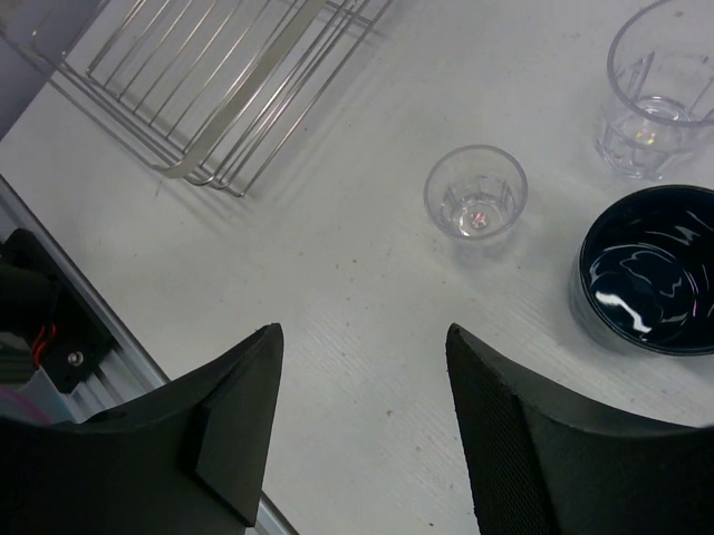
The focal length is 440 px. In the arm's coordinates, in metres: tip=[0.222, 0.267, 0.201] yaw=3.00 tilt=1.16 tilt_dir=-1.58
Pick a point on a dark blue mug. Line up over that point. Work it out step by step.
Dark blue mug: at (643, 270)
Going straight down, the gripper lands at: (442, 362)
Offset right in the image ≈ 0.137 m
Offset up in the image ≈ 0.056 m
Image right, in the arm's axes = (cos(yaw), sin(yaw)) = (cos(3.00), sin(3.00)) = (-0.990, 0.141)
Image up, in the arm's axes = (-sin(yaw), cos(yaw)) = (-0.141, -0.990)
Move = offset right * image right + offset up * image up = 0.137 * (-0.990, 0.141) + 0.056 * (-0.141, -0.990) = (-0.144, -0.036) m
New position = tip + move = (0.222, 0.267) + (-0.144, -0.036) = (0.078, 0.231) m
Distance to move = sqrt((-0.144)^2 + (-0.036)^2) = 0.148 m
Lined up before the move (within 0.02 m)? 0.148 >= 0.02, so no
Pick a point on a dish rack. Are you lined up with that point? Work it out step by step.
Dish rack: at (202, 86)
Going straight down, the gripper lands at: (442, 362)
Offset right in the image ≈ -0.234 m
Offset up in the image ≈ 0.287 m
Image right, in the arm's axes = (cos(yaw), sin(yaw)) = (cos(3.00), sin(3.00)) = (-0.990, 0.141)
Image up, in the arm's axes = (-sin(yaw), cos(yaw)) = (-0.141, -0.990)
Move = offset right * image right + offset up * image up = -0.234 * (-0.990, 0.141) + 0.287 * (-0.141, -0.990) = (0.191, -0.317) m
New position = tip + move = (0.222, 0.267) + (0.191, -0.317) = (0.413, -0.050) m
Distance to move = sqrt(0.191^2 + (-0.317)^2) = 0.370 m
Lined up (within 0.02 m)? 0.370 >= 0.02, so no
